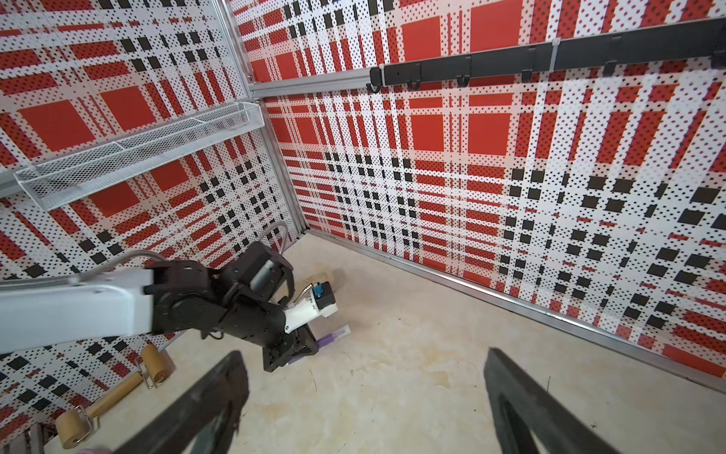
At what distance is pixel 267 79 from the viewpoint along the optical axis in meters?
0.701

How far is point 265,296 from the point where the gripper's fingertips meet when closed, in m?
0.321

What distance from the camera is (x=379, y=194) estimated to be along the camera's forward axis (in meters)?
0.694

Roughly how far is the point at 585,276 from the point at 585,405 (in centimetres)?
20.9

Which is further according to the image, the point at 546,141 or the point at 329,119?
the point at 329,119

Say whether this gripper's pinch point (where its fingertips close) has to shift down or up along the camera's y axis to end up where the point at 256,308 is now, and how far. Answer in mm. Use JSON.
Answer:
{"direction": "down", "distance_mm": 67}

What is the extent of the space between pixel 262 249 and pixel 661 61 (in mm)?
542

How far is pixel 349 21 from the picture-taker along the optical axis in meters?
0.485

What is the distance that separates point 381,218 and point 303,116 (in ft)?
1.116

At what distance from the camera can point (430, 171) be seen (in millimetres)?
563

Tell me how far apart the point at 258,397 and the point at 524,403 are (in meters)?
0.563

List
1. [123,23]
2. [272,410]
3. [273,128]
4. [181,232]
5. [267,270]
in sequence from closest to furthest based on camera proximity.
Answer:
[267,270] < [272,410] < [123,23] < [181,232] < [273,128]

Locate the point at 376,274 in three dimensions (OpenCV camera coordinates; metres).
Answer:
(0.031, 0.133, 0.705)

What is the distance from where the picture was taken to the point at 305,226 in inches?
38.95

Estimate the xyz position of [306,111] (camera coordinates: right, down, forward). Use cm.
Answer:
(-15.9, -27.8, 68.0)

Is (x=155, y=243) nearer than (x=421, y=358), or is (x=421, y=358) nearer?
(x=421, y=358)

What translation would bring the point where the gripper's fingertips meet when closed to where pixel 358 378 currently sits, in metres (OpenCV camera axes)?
(-0.014, 0.230, 0.397)

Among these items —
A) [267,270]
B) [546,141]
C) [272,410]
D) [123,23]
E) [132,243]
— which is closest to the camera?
[267,270]

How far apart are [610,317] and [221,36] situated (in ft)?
3.501

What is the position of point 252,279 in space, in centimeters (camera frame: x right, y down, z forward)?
(-16.1, 7.5, 36.4)

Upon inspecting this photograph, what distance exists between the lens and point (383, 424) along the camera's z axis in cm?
42.8

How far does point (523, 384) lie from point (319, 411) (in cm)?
49.0

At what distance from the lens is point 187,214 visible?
679 millimetres

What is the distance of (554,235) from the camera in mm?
483

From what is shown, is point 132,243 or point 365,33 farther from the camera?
point 132,243

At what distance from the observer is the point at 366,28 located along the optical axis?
47.2cm

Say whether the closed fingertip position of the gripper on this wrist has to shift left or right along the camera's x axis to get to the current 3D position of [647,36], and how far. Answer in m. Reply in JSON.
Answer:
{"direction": "right", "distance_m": 0.301}
